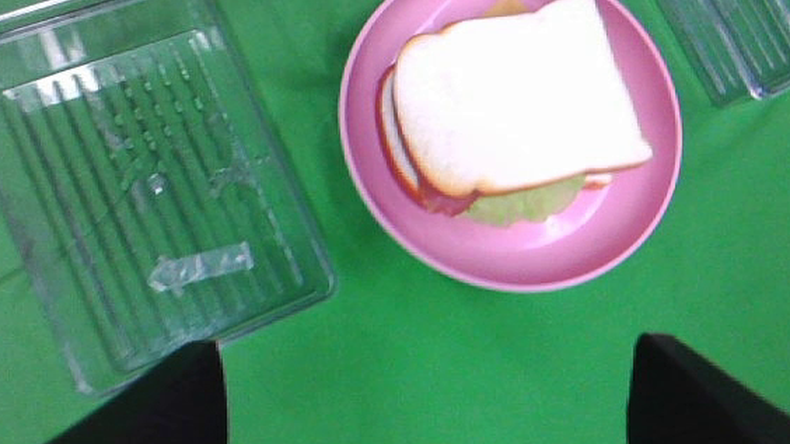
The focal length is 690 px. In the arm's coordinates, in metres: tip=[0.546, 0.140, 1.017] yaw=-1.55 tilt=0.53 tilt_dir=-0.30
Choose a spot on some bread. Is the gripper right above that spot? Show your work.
Bread: at (510, 102)
Spot straight below the gripper: (325, 324)
Error right in the image ≈ 0.095 m
Error up in the image ≈ 0.123 m
Image right, in the arm's axes = (cos(yaw), sin(yaw)) = (cos(-1.55), sin(-1.55)) = (0.021, -1.000)
Image up, in the arm's axes = (-sin(yaw), cos(yaw)) = (1.000, 0.021)
Move = error right × image right + error up × image up = 0.095 × (0.021, -1.000) + 0.123 × (1.000, 0.021) = (0.125, -0.092) m
New position = tip + move = (0.546, 0.140) + (0.125, -0.092) = (0.671, 0.048) m
Distance to move = √(0.125² + (-0.092)²) = 0.155 m
Lined up (within 0.02 m)? 0.155 ≥ 0.02, so no
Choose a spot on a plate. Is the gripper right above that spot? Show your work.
Plate: at (560, 252)
Spot straight below the gripper: (325, 324)
Error right in the image ≈ 0.141 m
Error up in the image ≈ 0.043 m
Image right, in the arm's axes = (cos(yaw), sin(yaw)) = (cos(-1.55), sin(-1.55)) = (0.021, -1.000)
Image up, in the arm's axes = (-sin(yaw), cos(yaw)) = (1.000, 0.021)
Move = error right × image right + error up × image up = 0.141 × (0.021, -1.000) + 0.043 × (1.000, 0.021) = (0.046, -0.140) m
New position = tip + move = (0.546, 0.140) + (0.046, -0.140) = (0.592, 0.000) m
Distance to move = √(0.046² + (-0.140)²) = 0.147 m
Lined up (within 0.02 m)? 0.147 ≥ 0.02, so no
